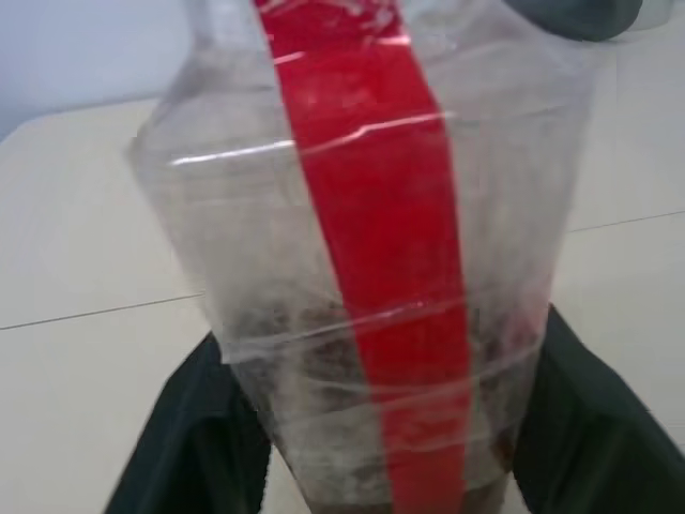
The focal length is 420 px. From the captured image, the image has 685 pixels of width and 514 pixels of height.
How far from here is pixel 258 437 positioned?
70 millimetres

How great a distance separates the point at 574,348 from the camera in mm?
67

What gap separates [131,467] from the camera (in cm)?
5.9

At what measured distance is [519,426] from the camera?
0.222 ft

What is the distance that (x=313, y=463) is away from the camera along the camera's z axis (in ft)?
0.218

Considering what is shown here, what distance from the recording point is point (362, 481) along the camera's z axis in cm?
6.4

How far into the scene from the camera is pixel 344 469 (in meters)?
0.064

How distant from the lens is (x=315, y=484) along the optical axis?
6.8 centimetres
